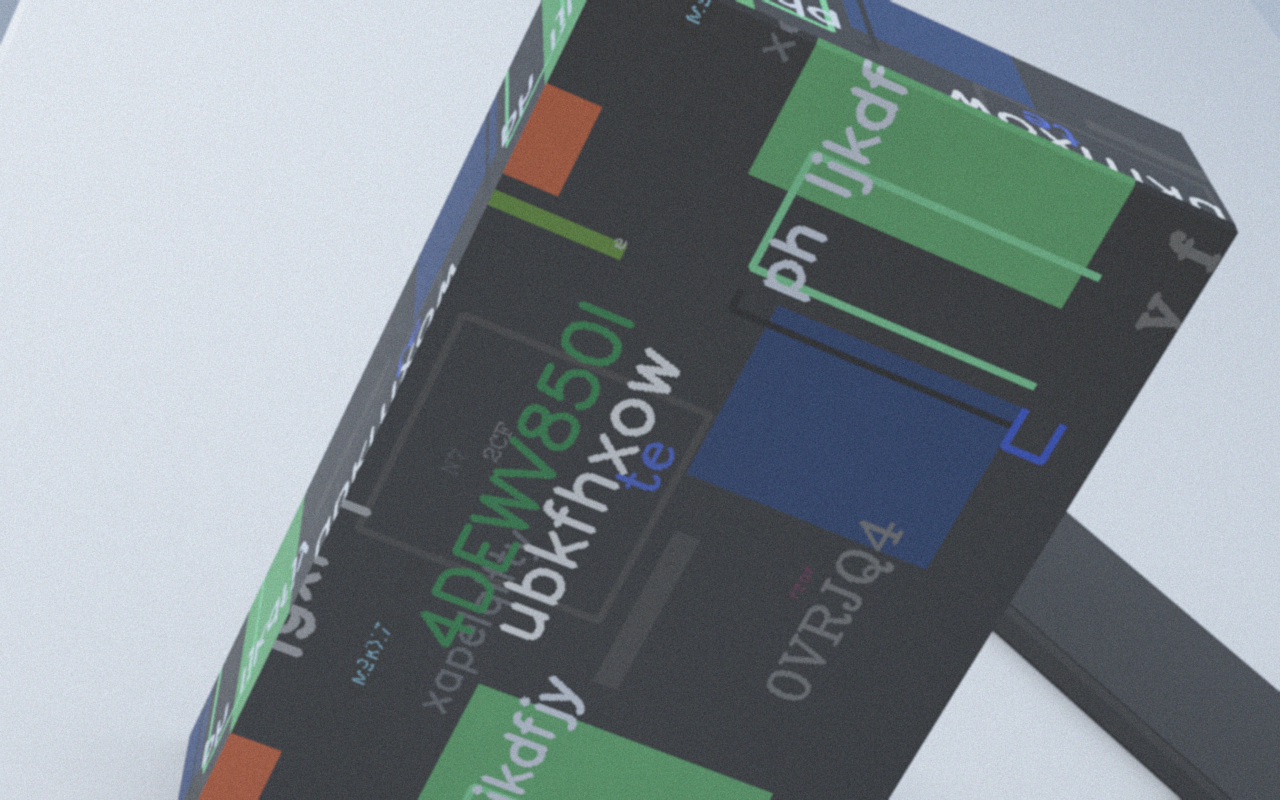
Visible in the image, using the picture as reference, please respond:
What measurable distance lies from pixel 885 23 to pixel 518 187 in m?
0.06

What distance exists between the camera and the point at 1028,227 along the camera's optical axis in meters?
0.39

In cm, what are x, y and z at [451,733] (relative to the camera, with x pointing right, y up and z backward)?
(-2.9, -5.2, -42.7)

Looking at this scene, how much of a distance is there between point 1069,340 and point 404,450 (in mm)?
98

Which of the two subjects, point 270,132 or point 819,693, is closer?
point 819,693

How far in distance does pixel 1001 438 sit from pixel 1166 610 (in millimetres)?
294

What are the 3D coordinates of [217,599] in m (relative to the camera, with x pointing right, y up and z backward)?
(-0.078, -0.037, -0.511)

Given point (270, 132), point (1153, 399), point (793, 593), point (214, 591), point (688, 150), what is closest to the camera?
point (688, 150)

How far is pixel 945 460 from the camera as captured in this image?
0.41 metres

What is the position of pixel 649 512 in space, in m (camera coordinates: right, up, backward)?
(0.001, -0.017, -0.411)

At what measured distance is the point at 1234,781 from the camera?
621 millimetres

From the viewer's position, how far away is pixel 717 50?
0.38 meters

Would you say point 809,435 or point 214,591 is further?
point 214,591

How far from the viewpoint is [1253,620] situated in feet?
2.40

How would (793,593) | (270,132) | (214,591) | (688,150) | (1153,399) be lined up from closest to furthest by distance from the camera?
(688,150) < (793,593) < (214,591) < (270,132) < (1153,399)

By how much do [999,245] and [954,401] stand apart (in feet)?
0.08

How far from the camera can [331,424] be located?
0.59 m

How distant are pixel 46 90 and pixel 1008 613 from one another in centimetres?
26.4

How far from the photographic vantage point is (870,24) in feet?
1.30

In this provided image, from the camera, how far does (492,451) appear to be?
1.328 feet

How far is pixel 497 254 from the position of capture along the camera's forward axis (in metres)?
0.39

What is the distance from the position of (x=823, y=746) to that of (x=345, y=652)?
0.250 ft
